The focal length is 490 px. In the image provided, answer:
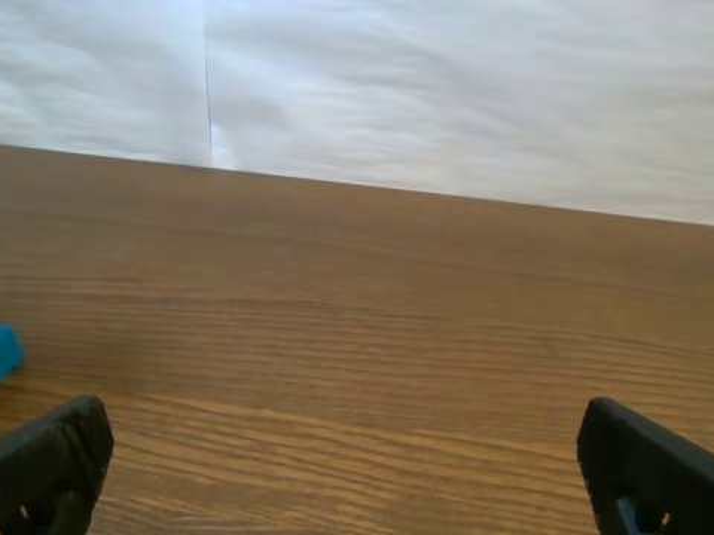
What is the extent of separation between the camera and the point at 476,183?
62.9 cm

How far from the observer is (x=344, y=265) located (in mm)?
472

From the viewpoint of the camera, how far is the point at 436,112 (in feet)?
1.92

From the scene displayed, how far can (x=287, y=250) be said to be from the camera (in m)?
0.48

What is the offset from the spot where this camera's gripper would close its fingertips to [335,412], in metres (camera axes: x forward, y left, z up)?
(0.217, 0.012, -0.063)

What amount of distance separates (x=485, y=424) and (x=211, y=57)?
0.50m

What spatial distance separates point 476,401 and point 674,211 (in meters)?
0.47

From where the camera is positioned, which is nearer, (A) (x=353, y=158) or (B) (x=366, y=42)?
(B) (x=366, y=42)

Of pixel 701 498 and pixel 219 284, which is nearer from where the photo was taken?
pixel 701 498

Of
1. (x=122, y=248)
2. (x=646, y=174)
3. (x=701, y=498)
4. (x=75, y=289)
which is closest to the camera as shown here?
(x=701, y=498)

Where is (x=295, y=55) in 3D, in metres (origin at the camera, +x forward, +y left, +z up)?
(0.561, 0.072, 0.245)

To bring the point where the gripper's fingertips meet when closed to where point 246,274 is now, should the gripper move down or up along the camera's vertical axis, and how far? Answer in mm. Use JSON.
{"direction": "up", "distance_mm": 25}

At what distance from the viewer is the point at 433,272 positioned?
1.556ft

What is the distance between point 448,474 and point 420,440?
2.7 centimetres

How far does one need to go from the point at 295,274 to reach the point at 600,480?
377mm

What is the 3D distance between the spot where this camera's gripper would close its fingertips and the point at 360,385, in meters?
0.25

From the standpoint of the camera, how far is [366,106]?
1.923 feet

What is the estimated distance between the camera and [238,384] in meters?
0.33

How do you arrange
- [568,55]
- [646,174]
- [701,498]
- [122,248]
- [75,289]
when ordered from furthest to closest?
[646,174] → [568,55] → [122,248] → [75,289] → [701,498]

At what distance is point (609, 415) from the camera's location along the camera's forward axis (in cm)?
8.8

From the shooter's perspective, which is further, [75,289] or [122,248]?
[122,248]

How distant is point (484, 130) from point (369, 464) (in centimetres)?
44.1

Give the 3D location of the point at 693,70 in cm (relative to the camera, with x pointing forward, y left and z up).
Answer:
(54.0, -36.7, 21.5)

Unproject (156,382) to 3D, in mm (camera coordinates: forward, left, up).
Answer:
(322, 135, -78)

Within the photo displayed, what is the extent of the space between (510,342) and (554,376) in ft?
0.14

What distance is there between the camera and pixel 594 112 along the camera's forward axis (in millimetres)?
571

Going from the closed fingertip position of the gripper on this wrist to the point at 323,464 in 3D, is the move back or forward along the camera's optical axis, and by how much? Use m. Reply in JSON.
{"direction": "forward", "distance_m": 0.182}
